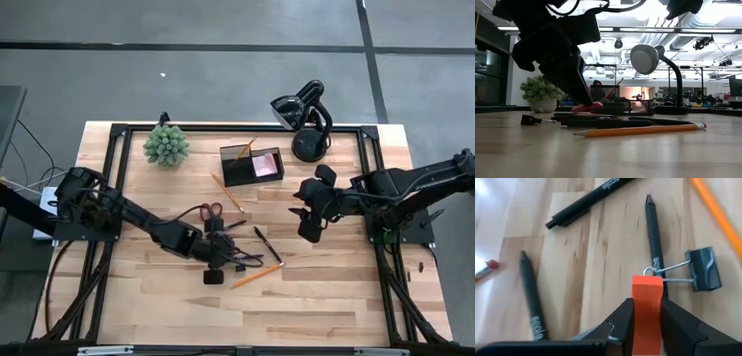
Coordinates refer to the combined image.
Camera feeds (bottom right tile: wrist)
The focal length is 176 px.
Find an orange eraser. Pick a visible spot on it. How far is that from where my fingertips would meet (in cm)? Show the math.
Where the fingertips would meet: at (650, 307), depth ≈ 11.0 cm
Orange eraser: at (647, 289), depth ≈ 9.6 cm
Forward = object depth − fingertip depth = 9.6 − 11.0 = -1.4 cm
Right of the fingertips ≈ -0.3 cm
Down from the fingertips ≈ -1.2 cm
Straight-line distance = √(forward² + right² + down²) = √((-1.4)² + (-0.3)² + (-1.2)²) = 1.9 cm
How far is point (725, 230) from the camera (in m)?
0.149
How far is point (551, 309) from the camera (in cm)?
14.9
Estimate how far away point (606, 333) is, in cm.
6.3
